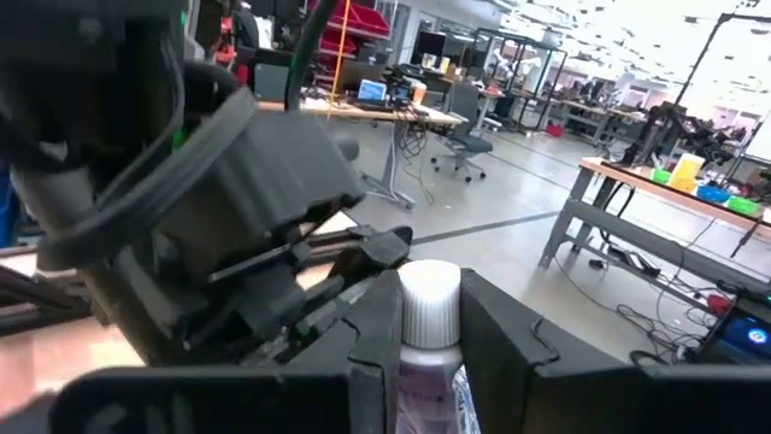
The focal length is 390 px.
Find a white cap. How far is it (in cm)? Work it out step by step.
Position in the image: (429, 276)
Endpoints: (430, 261), (430, 347)
Size in pixels = 347 − 261 = 86 px
Actual size ≈ 2.1 cm
Distance = focal length × actual size ÷ size in pixels = 390 × 2.1 ÷ 86 = 9.5 cm
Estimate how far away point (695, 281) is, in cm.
252.1
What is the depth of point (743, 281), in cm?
213.5
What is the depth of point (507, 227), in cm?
342.8
